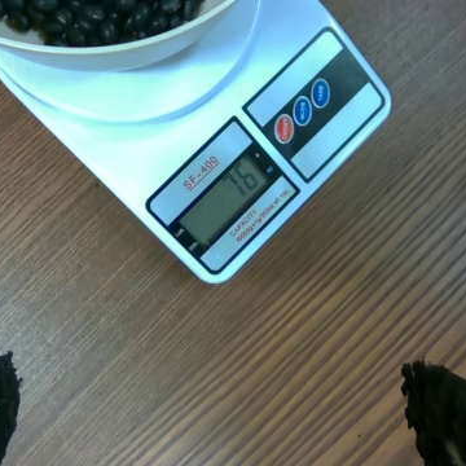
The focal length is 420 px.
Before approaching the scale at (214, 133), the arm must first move 0.4cm to the left and 2.2cm up.
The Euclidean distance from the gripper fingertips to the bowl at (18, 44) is 11.7cm.
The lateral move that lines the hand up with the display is 1.1cm to the right.
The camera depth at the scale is 22.1cm.
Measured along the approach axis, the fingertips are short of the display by 14.6cm.
